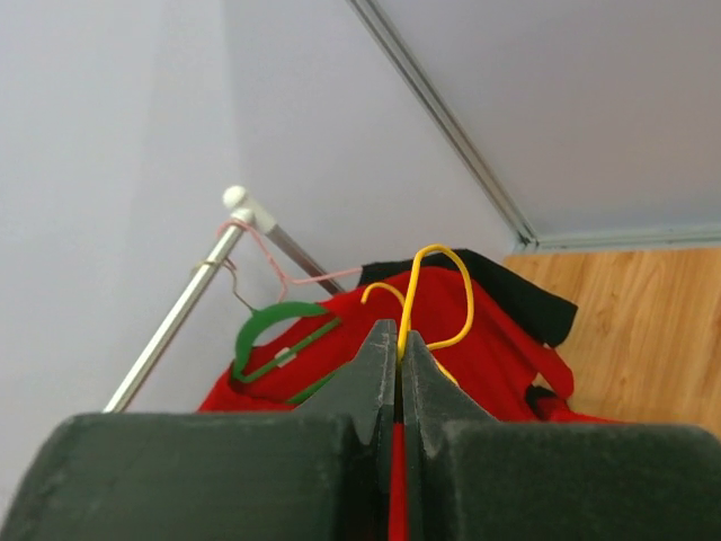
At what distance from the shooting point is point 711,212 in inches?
31.05

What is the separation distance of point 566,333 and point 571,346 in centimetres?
24.1

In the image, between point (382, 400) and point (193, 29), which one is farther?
point (193, 29)

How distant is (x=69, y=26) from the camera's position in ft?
1.935

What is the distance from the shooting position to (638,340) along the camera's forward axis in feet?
2.396

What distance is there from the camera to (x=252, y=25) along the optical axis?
0.721 metres

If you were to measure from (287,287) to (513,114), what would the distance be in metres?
0.525

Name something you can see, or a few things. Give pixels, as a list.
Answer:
- yellow cable (446, 250)

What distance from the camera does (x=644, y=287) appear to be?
0.780m

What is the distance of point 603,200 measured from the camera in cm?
89.5

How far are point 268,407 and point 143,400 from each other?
0.536ft

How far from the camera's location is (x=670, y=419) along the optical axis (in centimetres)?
62.7

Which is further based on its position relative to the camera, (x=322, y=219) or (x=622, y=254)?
(x=622, y=254)

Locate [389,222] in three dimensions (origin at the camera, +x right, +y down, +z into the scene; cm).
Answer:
(5.3, -8.5, 87.2)

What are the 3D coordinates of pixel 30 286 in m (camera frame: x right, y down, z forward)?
(-0.364, 0.018, 0.568)

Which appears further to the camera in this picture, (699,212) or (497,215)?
(497,215)

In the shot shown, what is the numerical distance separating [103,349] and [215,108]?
1.139 feet

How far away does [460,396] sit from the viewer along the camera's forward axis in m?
0.090
